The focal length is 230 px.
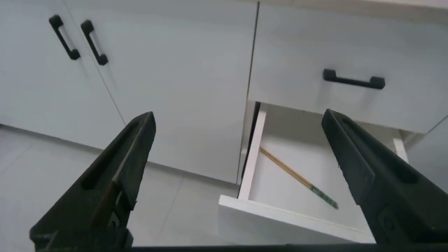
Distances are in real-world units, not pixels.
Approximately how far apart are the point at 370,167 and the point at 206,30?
1.187 ft

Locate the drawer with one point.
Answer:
(244, 178)

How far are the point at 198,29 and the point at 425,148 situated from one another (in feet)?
1.691

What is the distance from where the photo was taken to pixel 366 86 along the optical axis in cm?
38.4

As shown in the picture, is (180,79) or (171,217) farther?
(171,217)

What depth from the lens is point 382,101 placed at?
40.6 centimetres

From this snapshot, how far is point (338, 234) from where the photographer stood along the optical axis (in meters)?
0.337

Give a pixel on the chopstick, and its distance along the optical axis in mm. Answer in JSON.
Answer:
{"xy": [297, 178], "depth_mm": 575}

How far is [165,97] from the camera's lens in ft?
1.775

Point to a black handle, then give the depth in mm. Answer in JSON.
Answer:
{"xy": [354, 79], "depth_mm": 387}

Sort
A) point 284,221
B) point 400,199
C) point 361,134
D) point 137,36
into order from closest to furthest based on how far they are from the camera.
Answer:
point 400,199 → point 361,134 → point 284,221 → point 137,36

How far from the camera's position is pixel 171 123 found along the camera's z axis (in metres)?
0.614

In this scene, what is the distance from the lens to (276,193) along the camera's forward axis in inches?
21.74

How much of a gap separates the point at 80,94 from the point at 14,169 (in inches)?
23.61

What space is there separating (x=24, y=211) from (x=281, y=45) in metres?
1.035

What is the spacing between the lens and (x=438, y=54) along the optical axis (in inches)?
12.71

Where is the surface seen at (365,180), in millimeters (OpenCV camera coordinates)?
(58, 21, 88)

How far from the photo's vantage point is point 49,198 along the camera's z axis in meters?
0.853

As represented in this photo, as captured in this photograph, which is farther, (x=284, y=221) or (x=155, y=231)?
(x=155, y=231)

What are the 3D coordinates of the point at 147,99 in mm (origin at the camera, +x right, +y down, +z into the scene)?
(-183, -73, 566)
